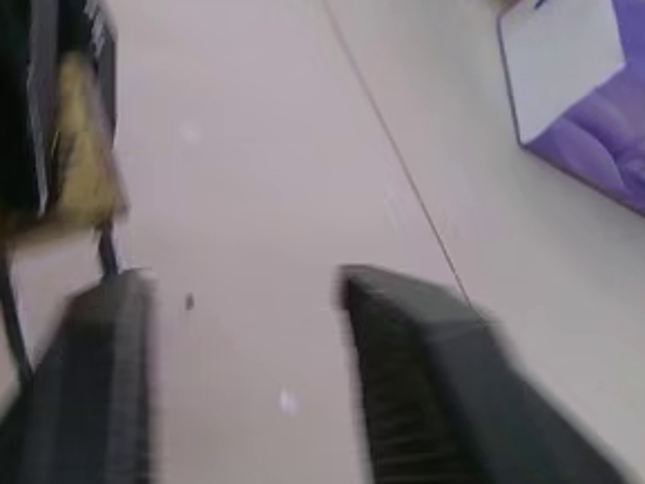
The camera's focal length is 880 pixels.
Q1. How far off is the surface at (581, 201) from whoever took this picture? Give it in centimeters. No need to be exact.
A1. 41 cm

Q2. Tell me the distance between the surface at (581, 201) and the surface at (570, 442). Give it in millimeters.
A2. 352 mm

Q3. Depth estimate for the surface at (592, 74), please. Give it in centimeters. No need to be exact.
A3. 38 cm

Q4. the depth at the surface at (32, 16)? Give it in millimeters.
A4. 109 mm

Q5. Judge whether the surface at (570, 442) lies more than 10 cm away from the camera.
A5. no

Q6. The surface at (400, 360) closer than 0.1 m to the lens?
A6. yes

